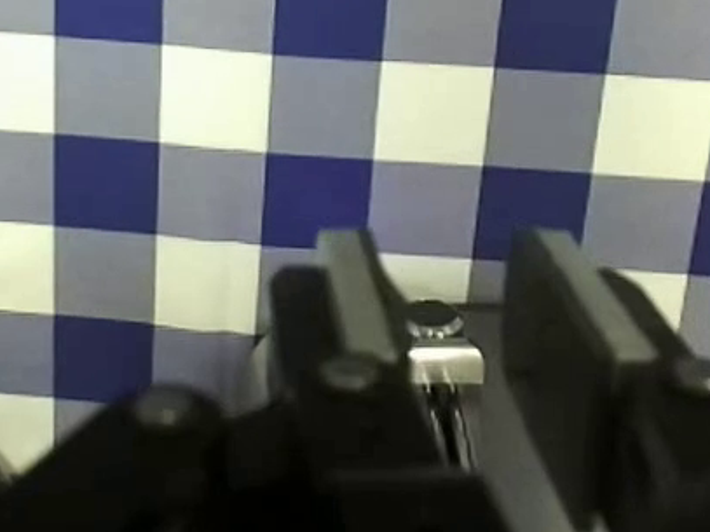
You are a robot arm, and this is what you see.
Looking through the camera, the metal lever at 447,365 is about 48.1 centimetres away.
For the spot at pixel 140,175 versus the spot at pixel 485,520, the deeper object is the spot at pixel 140,175.
Looking through the camera, the spot at pixel 698,34 is about 50.4 centimetres away.
In the real scene, the spot at pixel 140,175 and the metal lever at 447,365 are separated by 14.9 centimetres, point to point.
The z-distance from the camera to the spot at pixel 520,194 is 52.8 centimetres.
